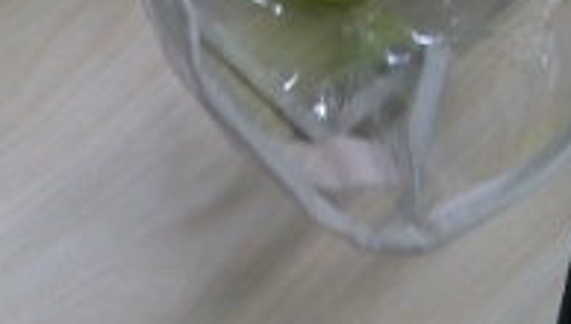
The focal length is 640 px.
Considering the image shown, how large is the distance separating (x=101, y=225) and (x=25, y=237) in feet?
0.111

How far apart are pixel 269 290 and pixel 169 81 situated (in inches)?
4.30

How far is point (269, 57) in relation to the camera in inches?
12.17

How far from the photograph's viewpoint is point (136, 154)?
0.285 meters

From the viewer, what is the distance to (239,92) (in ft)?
0.987

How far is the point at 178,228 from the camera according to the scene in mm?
273

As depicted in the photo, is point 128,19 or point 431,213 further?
point 128,19

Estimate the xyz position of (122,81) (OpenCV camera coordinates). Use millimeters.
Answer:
(-78, -39, 299)

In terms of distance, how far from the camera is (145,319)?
25.7cm

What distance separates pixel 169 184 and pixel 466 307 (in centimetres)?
13.5

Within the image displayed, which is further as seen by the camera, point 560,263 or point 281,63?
point 281,63

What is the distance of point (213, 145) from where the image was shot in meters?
0.290

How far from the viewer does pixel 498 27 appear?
1.080 ft

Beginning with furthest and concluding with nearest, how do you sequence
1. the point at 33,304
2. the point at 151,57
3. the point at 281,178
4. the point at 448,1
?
the point at 448,1, the point at 151,57, the point at 33,304, the point at 281,178

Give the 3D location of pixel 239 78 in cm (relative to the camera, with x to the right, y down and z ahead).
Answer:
(-2.2, -3.9, 30.3)

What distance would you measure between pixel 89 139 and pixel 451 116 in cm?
16.6

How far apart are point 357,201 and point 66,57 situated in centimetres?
15.4

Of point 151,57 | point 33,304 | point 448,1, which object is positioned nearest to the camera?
point 33,304

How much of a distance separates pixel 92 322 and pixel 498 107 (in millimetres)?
206

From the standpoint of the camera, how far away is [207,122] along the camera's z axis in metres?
0.295

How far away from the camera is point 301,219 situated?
0.281 m

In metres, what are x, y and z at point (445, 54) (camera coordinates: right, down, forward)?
(0.074, -0.050, 0.319)

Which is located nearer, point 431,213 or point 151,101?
point 431,213
